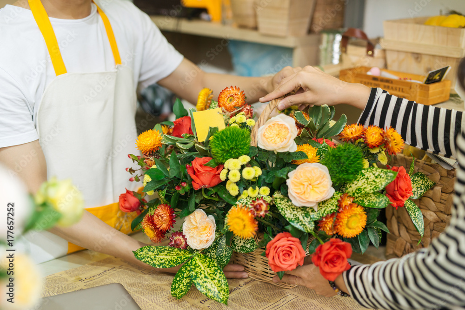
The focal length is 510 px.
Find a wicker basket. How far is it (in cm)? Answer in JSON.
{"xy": [428, 207], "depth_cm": 100.9}
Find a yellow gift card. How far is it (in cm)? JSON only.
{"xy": [207, 122], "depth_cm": 93.1}
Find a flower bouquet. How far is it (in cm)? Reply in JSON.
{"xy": [261, 188], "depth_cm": 85.2}
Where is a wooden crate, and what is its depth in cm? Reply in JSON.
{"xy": [400, 85], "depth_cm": 122.6}
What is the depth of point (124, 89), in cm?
114.8
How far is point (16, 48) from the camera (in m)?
0.969
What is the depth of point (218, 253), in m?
0.901
